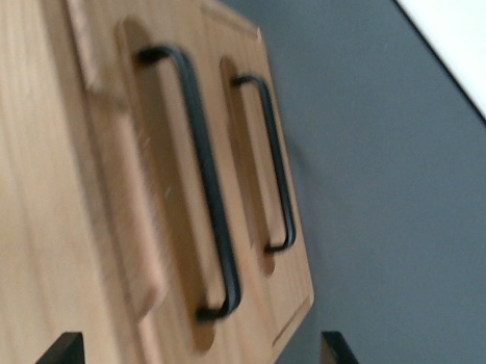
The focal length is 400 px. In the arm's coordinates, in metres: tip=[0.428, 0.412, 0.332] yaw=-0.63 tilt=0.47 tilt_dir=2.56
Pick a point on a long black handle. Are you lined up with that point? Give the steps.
Long black handle: pixel (150, 55)
Where the gripper would land: (353, 204)
Offset right in the image ≈ -0.069 m
Offset up in the image ≈ 0.125 m
Image right, in the arm's axes = (cos(yaw), sin(yaw)) = (cos(-0.63), sin(-0.63)) = (0.808, -0.589)
Image up, in the arm's axes = (-sin(yaw), cos(yaw)) = (0.589, 0.808)
Move = offset right * image right + offset up * image up = -0.069 * (0.808, -0.589) + 0.125 * (0.589, 0.808) = (0.018, 0.142) m
New position = tip + move = (0.428, 0.412) + (0.018, 0.142) = (0.446, 0.554) m
Length of the move = sqrt(0.018^2 + 0.142^2) = 0.143 m
Lined up (within 0.02 m)? 0.143 >= 0.02, so no
